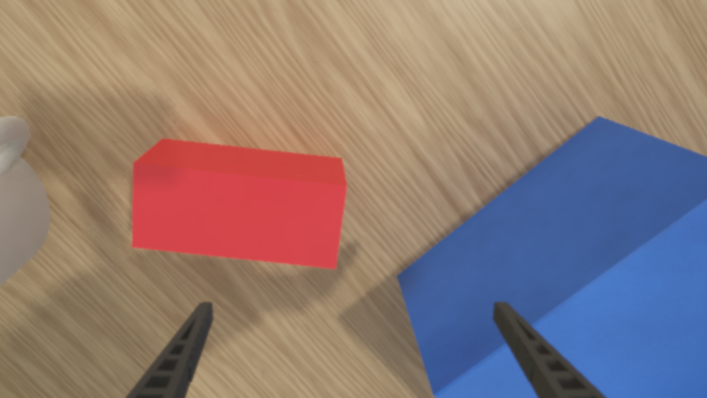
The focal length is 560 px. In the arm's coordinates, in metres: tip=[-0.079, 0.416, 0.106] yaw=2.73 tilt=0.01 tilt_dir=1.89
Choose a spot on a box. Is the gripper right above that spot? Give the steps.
Box: at (602, 295)
Spot straight below the gripper: (338, 196)
Gap right in the image ~ 0.083 m
Gap up in the image ~ -0.003 m
Image right, in the arm's axes = (cos(yaw), sin(yaw)) = (cos(2.73), sin(2.73)) = (-0.916, 0.400)
Image up, in the arm's axes = (-sin(yaw), cos(yaw)) = (-0.400, -0.916)
Move = gap right * image right + gap up * image up = 0.083 * (-0.916, 0.400) + (-0.003) * (-0.400, -0.916) = (-0.075, 0.036) m
New position = tip + move = (-0.079, 0.416) + (-0.075, 0.036) = (-0.154, 0.452) m
Distance to move = sqrt((-0.075)**2 + 0.036**2) = 0.083 m
Lined up (within 0.02 m)? 0.083 >= 0.02, so no
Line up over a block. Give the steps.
Block: at (238, 203)
Spot straight below the gripper: (338, 196)
Gap right in the image ~ -0.043 m
Gap up in the image ~ 0.013 m
Image right, in the arm's axes = (cos(yaw), sin(yaw)) = (cos(2.73), sin(2.73)) = (-0.916, 0.400)
Image up, in the arm's axes = (-sin(yaw), cos(yaw)) = (-0.400, -0.916)
Move = gap right * image right + gap up * image up = -0.043 * (-0.916, 0.400) + 0.013 * (-0.400, -0.916) = (0.034, -0.029) m
New position = tip + move = (-0.079, 0.416) + (0.034, -0.029) = (-0.045, 0.387) m
Distance to move = sqrt(0.034**2 + (-0.029)**2) = 0.045 m
Lined up before the move (within 0.02 m)? 0.045 >= 0.02, so no
